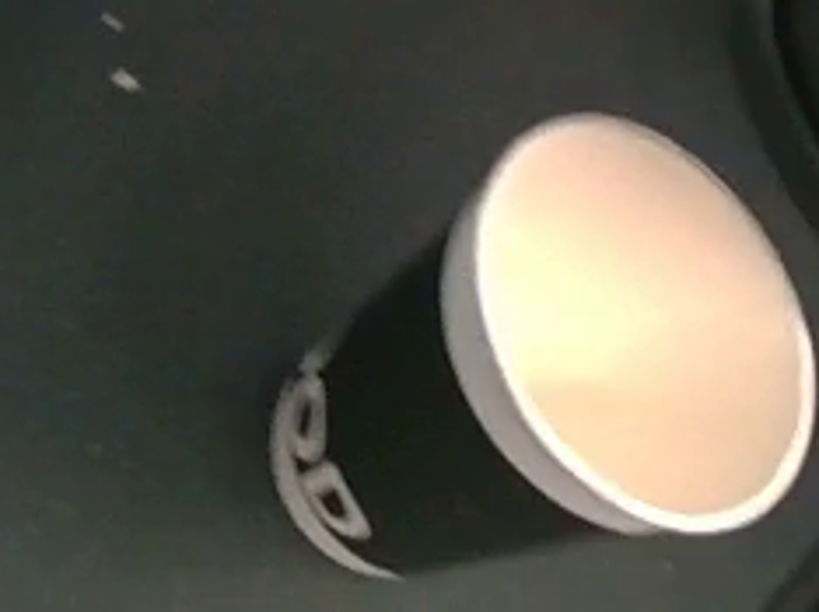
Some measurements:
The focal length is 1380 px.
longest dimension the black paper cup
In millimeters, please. approx. 119 millimeters
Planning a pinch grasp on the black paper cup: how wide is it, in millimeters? approx. 78 millimeters
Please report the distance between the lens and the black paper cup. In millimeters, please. approx. 301 millimeters
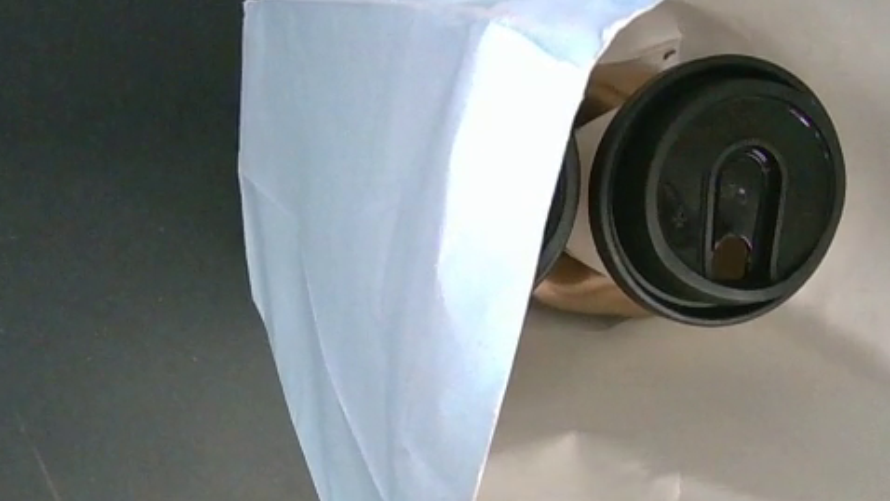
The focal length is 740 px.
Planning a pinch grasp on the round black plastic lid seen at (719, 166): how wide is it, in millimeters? approx. 81 millimeters
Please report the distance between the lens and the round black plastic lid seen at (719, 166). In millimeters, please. approx. 229 millimeters
